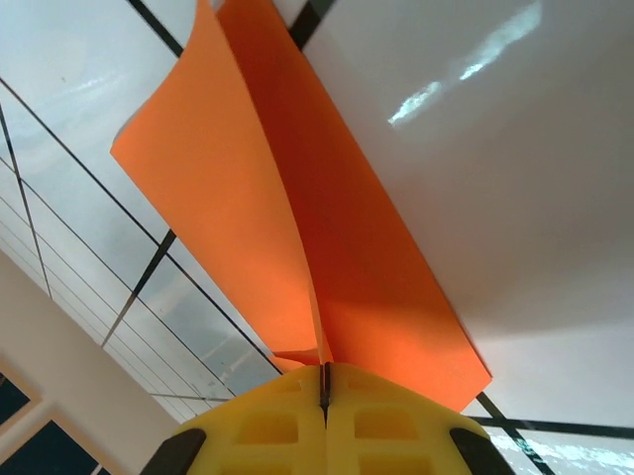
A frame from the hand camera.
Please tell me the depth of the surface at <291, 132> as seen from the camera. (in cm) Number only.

7.9

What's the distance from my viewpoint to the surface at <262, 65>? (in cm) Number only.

7.3

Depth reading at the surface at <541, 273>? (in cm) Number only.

6.8

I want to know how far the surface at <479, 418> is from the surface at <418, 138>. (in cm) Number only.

8.3

